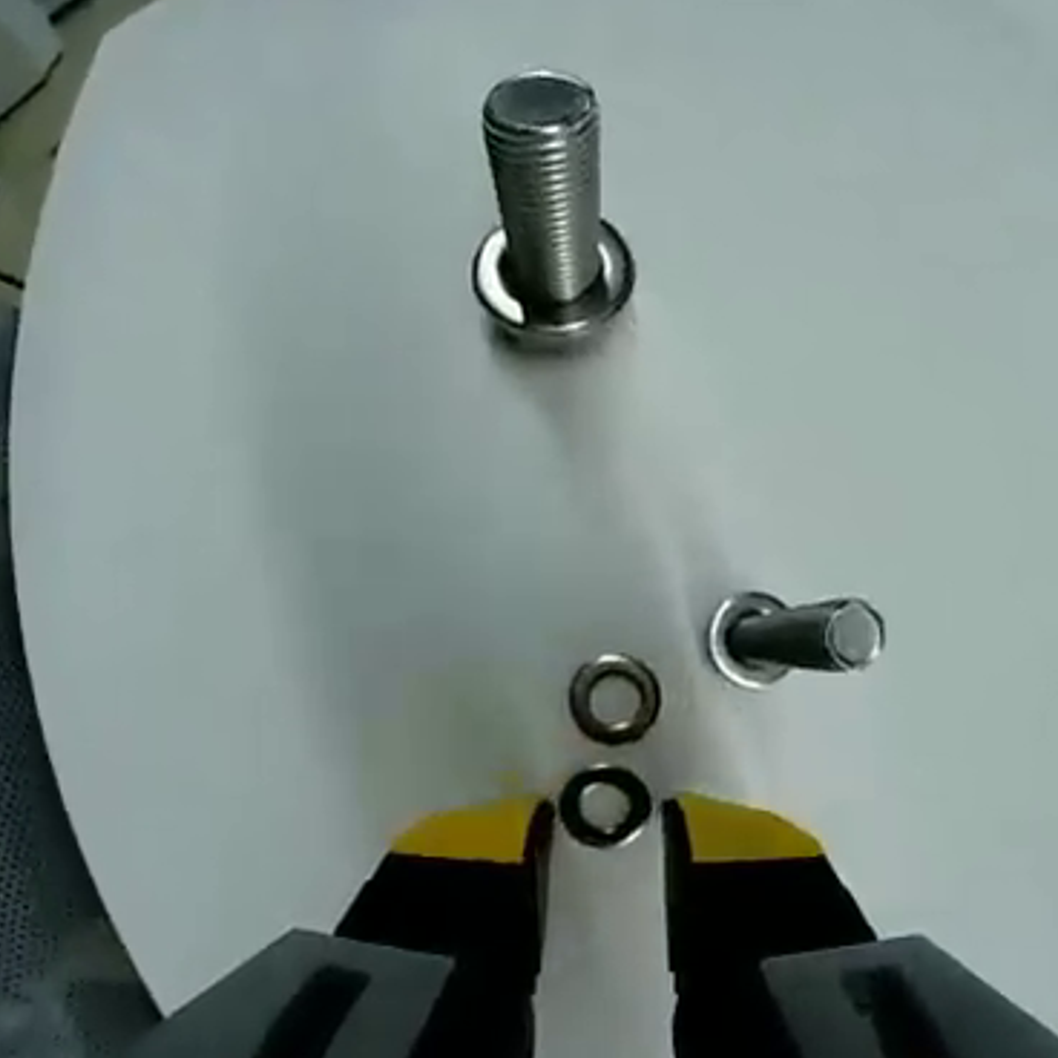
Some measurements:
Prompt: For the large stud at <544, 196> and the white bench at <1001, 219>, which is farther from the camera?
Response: white bench

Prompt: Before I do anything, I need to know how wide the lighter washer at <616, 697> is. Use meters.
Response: 0.020

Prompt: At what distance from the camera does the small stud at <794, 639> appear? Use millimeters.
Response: 82

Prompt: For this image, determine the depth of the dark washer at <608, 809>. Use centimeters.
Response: 12.2

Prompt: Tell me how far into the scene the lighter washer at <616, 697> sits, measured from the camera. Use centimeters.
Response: 12.6

